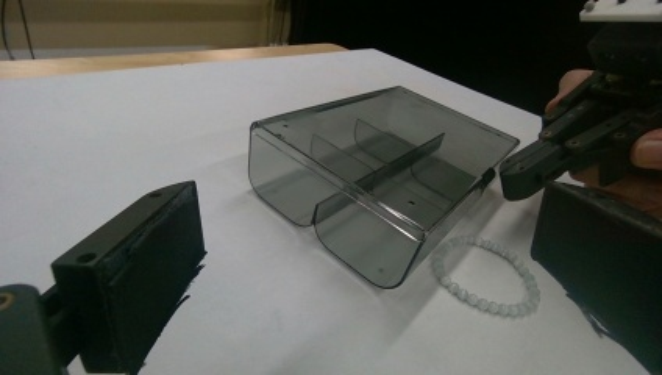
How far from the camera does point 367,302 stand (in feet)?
0.57

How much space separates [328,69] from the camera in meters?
0.48

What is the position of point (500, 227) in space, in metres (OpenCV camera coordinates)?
(0.128, 0.030, 0.252)

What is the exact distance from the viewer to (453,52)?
103.5 centimetres

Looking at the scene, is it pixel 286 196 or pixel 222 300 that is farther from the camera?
pixel 286 196

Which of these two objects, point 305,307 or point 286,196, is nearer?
point 305,307

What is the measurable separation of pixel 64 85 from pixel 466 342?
0.36 metres

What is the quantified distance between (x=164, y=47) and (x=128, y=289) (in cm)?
169.3

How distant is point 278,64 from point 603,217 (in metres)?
0.44

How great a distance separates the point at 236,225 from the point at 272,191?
1.21 inches

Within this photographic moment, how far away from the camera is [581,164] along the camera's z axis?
0.21 metres

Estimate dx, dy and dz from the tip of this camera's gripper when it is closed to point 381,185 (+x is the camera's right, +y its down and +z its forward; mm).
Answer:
(28, -8, 135)

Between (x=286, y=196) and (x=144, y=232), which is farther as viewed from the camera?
(x=286, y=196)

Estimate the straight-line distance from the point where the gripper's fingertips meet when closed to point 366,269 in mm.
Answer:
80

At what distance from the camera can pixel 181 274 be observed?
80 millimetres

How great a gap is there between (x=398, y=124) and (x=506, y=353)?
0.732 feet

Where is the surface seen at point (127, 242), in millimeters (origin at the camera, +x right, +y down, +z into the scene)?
(-37, 10, 62)

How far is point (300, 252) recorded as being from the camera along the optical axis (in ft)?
0.63

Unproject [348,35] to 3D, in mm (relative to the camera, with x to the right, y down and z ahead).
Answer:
(77, -593, 1318)

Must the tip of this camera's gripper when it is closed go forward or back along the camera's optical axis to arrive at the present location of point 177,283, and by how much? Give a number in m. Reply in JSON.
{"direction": "back", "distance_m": 0.034}

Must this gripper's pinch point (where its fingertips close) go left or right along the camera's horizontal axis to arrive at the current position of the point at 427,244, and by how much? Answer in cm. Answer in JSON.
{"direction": "right", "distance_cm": 3.7}

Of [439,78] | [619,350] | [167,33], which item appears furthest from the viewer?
[167,33]

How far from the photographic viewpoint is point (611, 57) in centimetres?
21.6

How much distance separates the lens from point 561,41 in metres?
0.84

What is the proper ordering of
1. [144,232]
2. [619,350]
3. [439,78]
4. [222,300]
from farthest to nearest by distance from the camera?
1. [439,78]
2. [619,350]
3. [222,300]
4. [144,232]

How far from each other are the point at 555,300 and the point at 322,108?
0.20 metres

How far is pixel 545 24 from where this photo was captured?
85.2 cm
